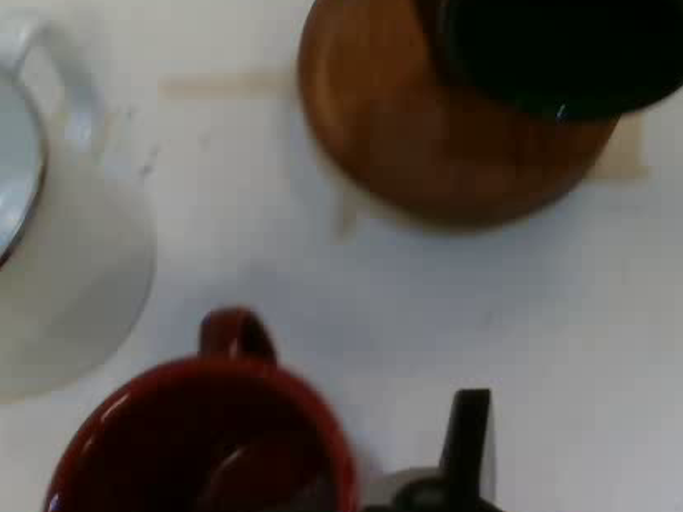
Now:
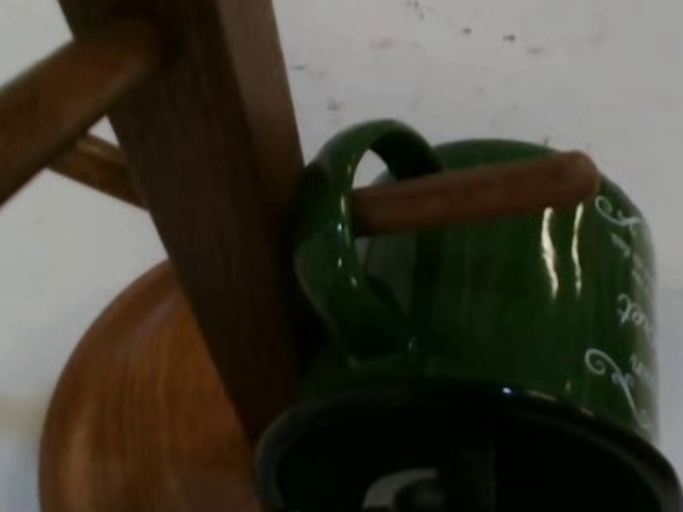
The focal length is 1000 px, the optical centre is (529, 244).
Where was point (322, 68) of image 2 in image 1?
out of view
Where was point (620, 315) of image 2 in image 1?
out of view
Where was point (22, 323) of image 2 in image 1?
[263, 19]
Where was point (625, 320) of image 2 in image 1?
out of view
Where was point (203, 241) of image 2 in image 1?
out of view
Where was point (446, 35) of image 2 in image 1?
out of view
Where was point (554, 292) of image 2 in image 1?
out of view
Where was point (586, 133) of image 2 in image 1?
out of view
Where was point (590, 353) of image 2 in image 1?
out of view
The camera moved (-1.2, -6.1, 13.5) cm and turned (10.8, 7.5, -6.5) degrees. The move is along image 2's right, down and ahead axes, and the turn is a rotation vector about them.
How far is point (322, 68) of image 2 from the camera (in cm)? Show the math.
Match in image 1: out of view, so can't triangulate
Depth by eye ≈ 40.5 cm
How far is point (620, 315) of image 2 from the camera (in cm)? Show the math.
Match in image 1: out of view, so can't triangulate
Depth by eye ≈ 21.4 cm
